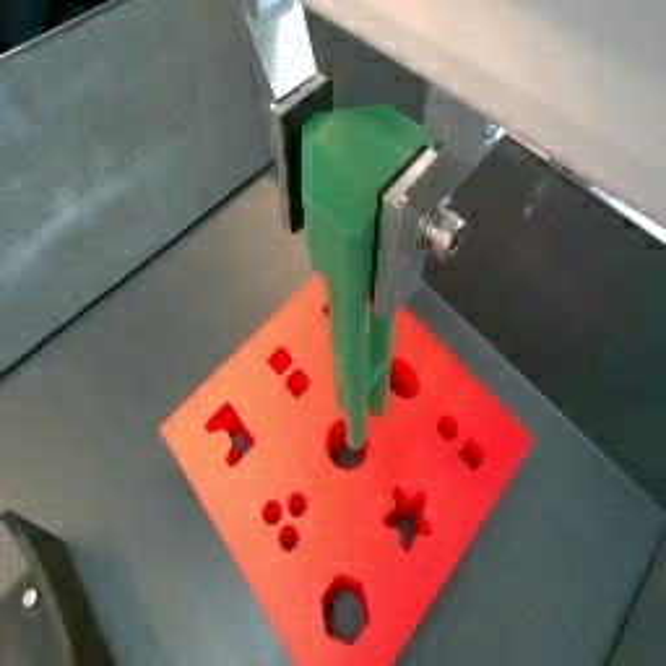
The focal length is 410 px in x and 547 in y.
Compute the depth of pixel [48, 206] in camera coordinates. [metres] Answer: 0.445 metres
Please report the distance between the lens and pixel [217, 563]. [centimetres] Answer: 35.5 centimetres
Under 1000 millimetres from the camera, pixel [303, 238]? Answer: yes
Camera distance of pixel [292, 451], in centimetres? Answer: 34.5 centimetres
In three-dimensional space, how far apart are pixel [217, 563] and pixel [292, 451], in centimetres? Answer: 10.3 centimetres
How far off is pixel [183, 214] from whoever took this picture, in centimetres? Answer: 52.1 centimetres
